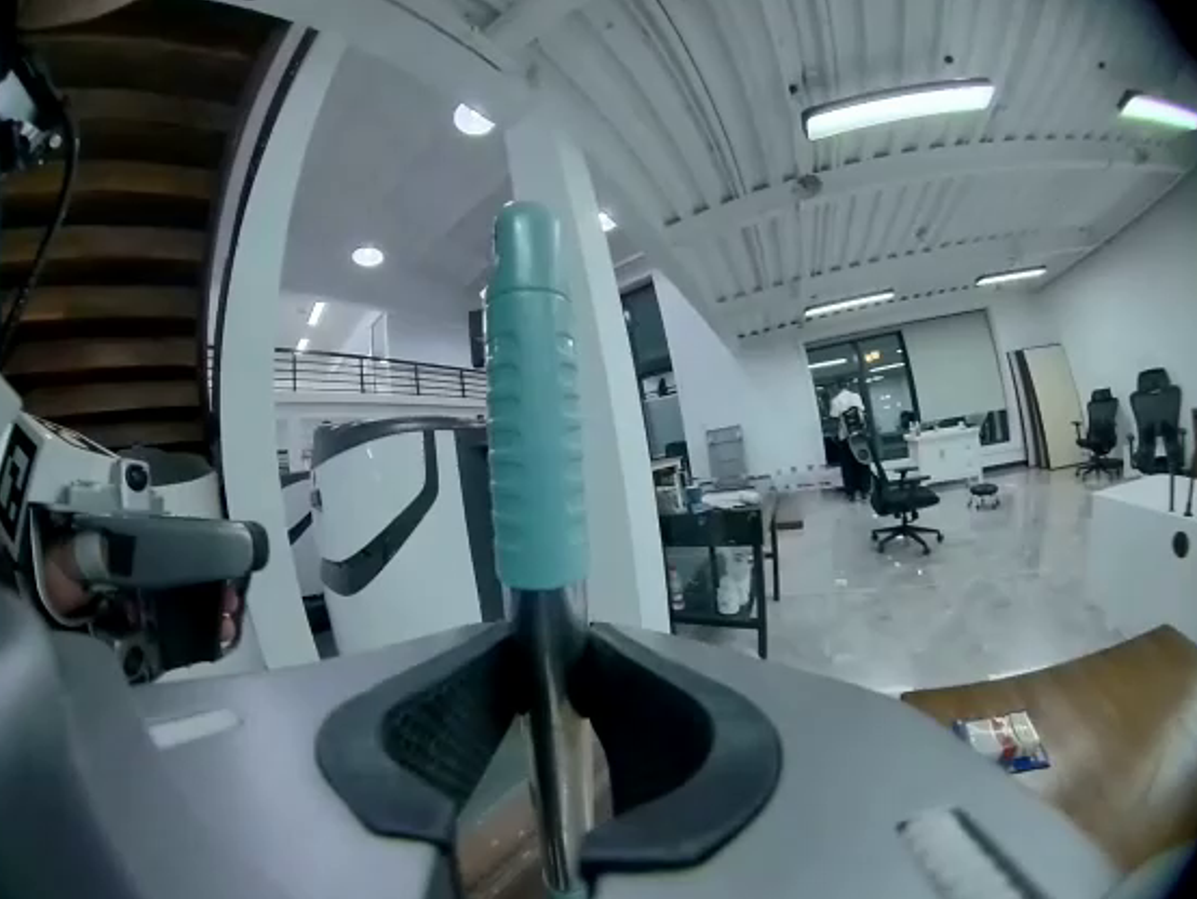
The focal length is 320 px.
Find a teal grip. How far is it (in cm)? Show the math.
Pixel: (534, 372)
Edges: (488, 398), (577, 394)
Apparent size = sqrt((577 - 488)**2 + (398 - 394)**2) = 89 px
Physical size ~ 2.4 cm
Distance = focal length * physical size / apparent size = 320 * 2.4 / 89 = 8.6 cm
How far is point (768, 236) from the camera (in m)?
2.319
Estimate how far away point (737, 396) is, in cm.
523.9
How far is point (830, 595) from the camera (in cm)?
172.8
